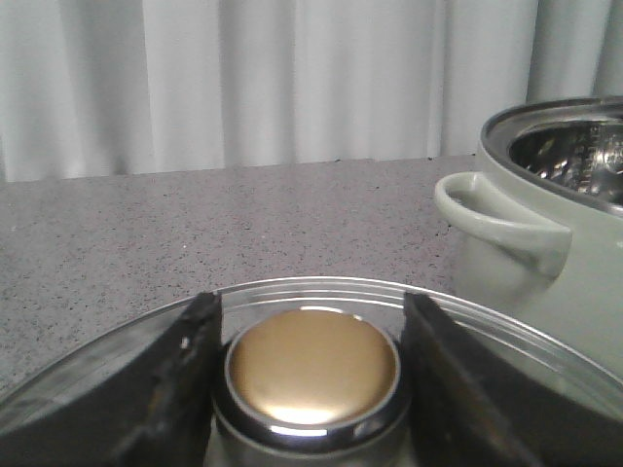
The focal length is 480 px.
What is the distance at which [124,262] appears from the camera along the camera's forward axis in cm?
43.7

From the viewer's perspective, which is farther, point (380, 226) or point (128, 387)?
point (380, 226)

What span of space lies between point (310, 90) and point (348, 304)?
455mm

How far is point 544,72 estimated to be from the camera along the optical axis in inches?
26.68

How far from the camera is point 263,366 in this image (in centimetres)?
8.1

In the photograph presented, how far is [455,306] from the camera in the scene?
0.213 m

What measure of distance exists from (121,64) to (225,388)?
605 mm

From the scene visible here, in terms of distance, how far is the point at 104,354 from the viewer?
0.187 m

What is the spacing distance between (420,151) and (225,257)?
348 mm

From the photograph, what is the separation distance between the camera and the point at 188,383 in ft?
0.245

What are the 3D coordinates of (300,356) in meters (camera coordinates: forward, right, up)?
(0.083, -0.002, -0.025)

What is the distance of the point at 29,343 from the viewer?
1.115ft

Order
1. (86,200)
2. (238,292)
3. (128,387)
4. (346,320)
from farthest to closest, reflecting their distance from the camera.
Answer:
(86,200)
(238,292)
(346,320)
(128,387)

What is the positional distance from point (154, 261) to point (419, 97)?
15.64 inches

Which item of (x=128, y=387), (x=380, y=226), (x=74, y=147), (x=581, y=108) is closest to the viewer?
(x=128, y=387)

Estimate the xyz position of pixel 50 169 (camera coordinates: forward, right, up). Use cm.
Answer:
(63.2, -34.2, 5.8)

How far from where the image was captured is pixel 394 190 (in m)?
0.574

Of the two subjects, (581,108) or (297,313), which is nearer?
(297,313)

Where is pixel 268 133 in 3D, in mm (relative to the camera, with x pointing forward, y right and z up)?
(649, -59, 109)

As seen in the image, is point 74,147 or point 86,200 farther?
point 74,147

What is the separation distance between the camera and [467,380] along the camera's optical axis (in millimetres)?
65

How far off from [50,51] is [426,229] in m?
0.475

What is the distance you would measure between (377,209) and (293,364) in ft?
1.495
